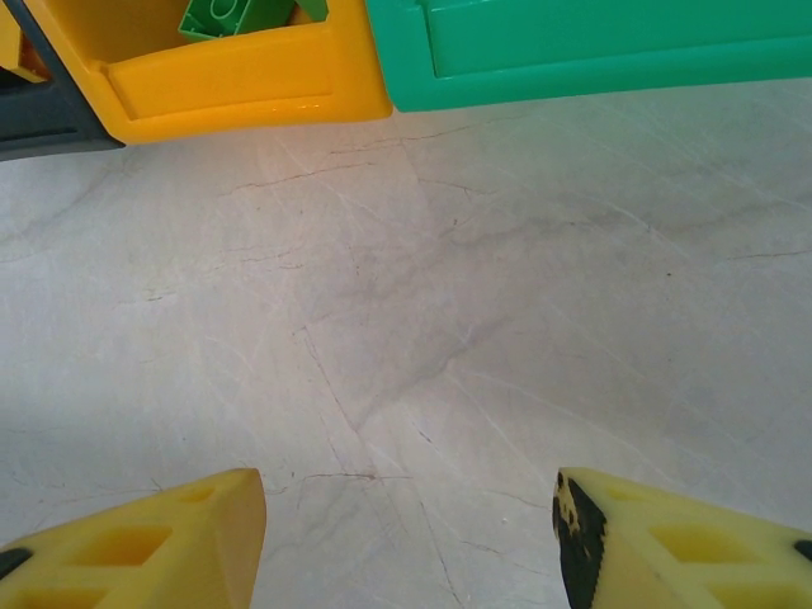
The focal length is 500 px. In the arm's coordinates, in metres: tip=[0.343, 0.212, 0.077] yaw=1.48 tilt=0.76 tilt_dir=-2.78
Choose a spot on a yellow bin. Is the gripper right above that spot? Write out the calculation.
Yellow bin: pixel (154, 85)
Spot straight below the gripper: (488, 461)
Gap right in the picture ≈ -0.105 m
Gap up in the picture ≈ 0.130 m
Picture right, in the arm's axes = (cos(yaw), sin(yaw)) = (cos(1.48), sin(1.48)) = (0.091, 0.996)
Picture up, in the arm's axes = (-sin(yaw), cos(yaw)) = (-0.996, 0.091)
Move = gap right × picture right + gap up × picture up = -0.105 × (0.091, 0.996) + 0.130 × (-0.996, 0.091) = (-0.139, -0.093) m
Goal = tip + move = (0.343, 0.212) + (-0.139, -0.093) = (0.204, 0.119) m
Length of the move = √((-0.139)² + (-0.093)²) = 0.167 m
Lined up (within 0.02 m)? 0.167 ≥ 0.02, so no
